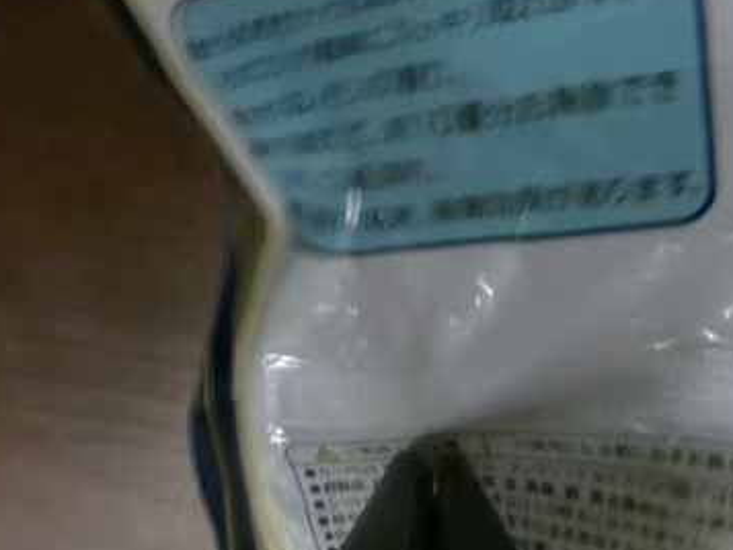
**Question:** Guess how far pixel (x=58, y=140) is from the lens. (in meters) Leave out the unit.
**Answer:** 0.152

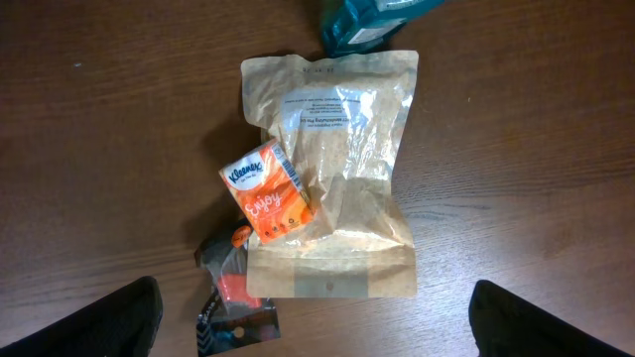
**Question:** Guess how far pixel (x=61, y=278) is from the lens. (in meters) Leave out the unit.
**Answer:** 0.304

